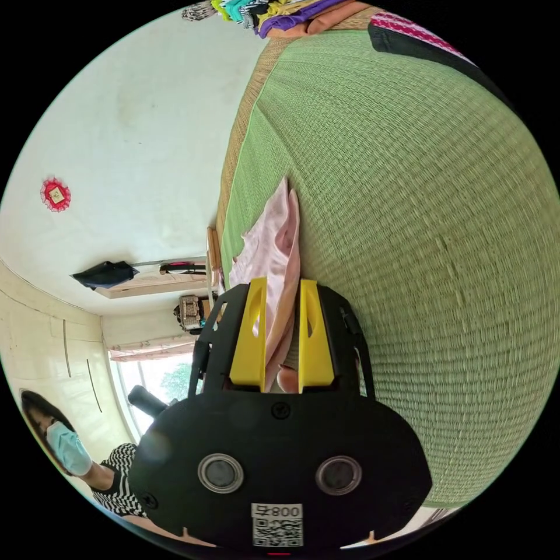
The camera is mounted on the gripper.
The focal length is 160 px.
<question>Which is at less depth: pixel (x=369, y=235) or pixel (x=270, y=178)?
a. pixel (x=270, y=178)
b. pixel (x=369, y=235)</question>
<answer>b</answer>
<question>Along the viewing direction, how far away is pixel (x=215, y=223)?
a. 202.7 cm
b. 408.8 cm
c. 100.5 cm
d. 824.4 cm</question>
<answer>c</answer>
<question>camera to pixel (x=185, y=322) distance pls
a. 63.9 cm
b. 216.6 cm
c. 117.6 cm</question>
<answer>b</answer>
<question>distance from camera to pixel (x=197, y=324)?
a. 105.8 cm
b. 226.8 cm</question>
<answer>b</answer>
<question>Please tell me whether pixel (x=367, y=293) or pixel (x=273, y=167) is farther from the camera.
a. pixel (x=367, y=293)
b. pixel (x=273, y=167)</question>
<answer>b</answer>
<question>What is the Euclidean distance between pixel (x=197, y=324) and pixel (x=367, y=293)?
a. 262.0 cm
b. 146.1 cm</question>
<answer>a</answer>
